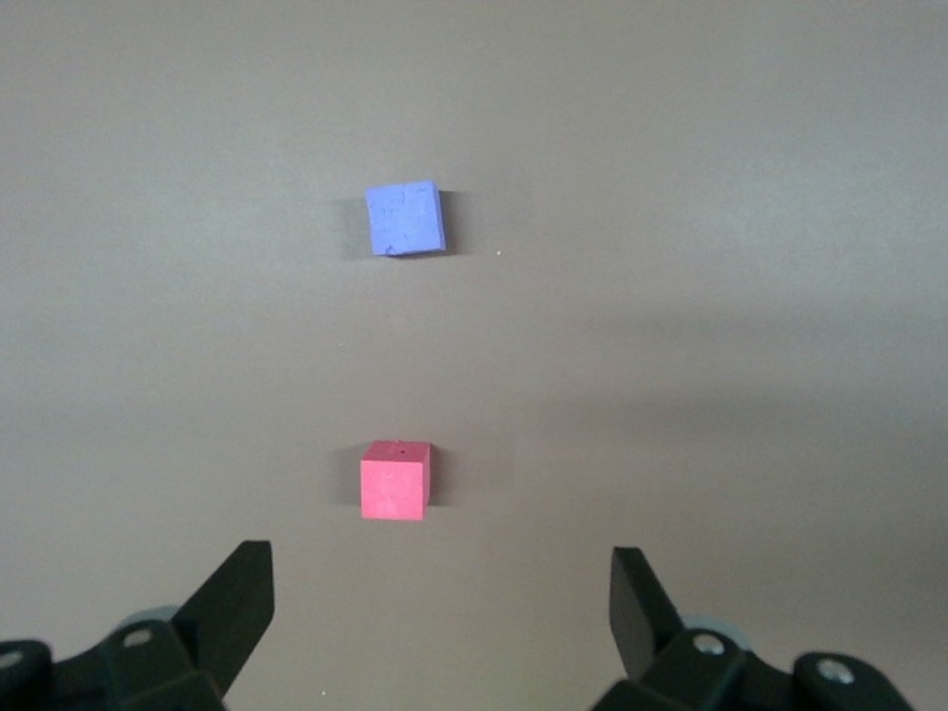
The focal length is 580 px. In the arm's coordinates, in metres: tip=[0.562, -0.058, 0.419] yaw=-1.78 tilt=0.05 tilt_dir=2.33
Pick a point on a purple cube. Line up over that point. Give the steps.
Purple cube: at (406, 225)
Going straight down, the gripper lands at: (479, 370)
Offset right in the picture ≈ -0.060 m
Offset up in the picture ≈ 0.139 m
Picture right, in the arm's axes = (cos(yaw), sin(yaw)) = (cos(-1.78), sin(-1.78)) = (-0.208, -0.978)
Picture up, in the arm's axes = (-sin(yaw), cos(yaw)) = (0.978, -0.208)
Move = offset right × picture right + offset up × picture up = -0.060 × (-0.208, -0.978) + 0.139 × (0.978, -0.208) = (0.148, 0.030) m
New position = tip + move = (0.562, -0.058) + (0.148, 0.030) = (0.710, -0.028) m
Distance to move = √(0.148² + 0.030²) = 0.151 m
Lined up before the move (within 0.02 m)? 0.151 ≥ 0.02, so no
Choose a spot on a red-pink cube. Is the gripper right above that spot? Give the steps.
Red-pink cube: at (396, 467)
Going straight down, the gripper lands at: (479, 370)
Offset right in the picture ≈ -0.079 m
Offset up in the picture ≈ -0.083 m
Picture right, in the arm's axes = (cos(yaw), sin(yaw)) = (cos(-1.78), sin(-1.78)) = (-0.208, -0.978)
Picture up, in the arm's axes = (-sin(yaw), cos(yaw)) = (0.978, -0.208)
Move = offset right × picture right + offset up × picture up = -0.079 × (-0.208, -0.978) + (-0.083) × (0.978, -0.208) = (-0.065, 0.095) m
New position = tip + move = (0.562, -0.058) + (-0.065, 0.095) = (0.497, 0.037) m
Distance to move = √((-0.065)² + 0.095²) = 0.115 m
Lined up (within 0.02 m)? 0.115 ≥ 0.02, so no
